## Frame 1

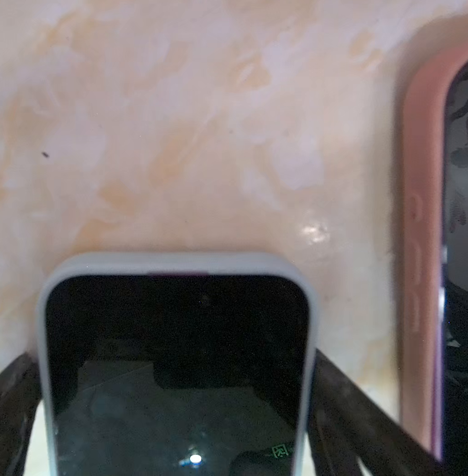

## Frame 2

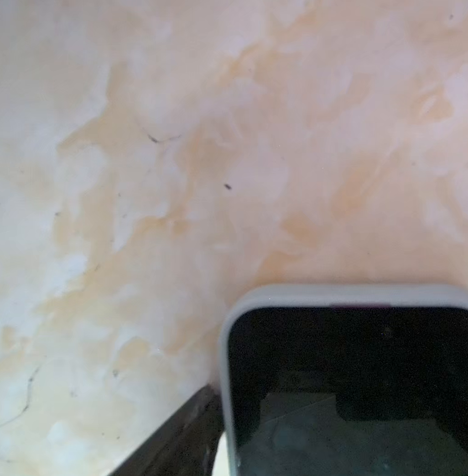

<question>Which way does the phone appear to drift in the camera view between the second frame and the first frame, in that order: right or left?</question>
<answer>left</answer>
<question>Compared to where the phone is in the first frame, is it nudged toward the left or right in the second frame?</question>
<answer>right</answer>
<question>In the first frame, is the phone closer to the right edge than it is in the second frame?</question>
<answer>no</answer>
